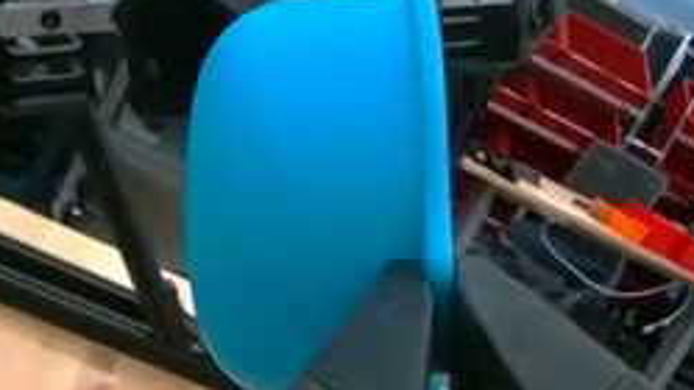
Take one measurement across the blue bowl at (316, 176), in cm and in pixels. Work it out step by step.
Physical size ~ 3.4 cm
Edges: (184, 201), (446, 181)
Size in the image = sqrt((446 - 184)**2 + (201 - 181)**2) = 263 px
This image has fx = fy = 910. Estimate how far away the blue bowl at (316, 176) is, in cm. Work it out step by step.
Distance = focal length * physical size / size in the image = 910 * 3.4 / 263 = 11.8 cm
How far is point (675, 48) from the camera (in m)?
4.834
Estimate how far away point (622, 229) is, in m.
3.546
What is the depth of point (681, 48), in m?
4.829
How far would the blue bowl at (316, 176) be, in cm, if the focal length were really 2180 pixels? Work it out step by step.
Distance = focal length * physical size / size in the image = 2180 * 3.4 / 263 = 28.2 cm
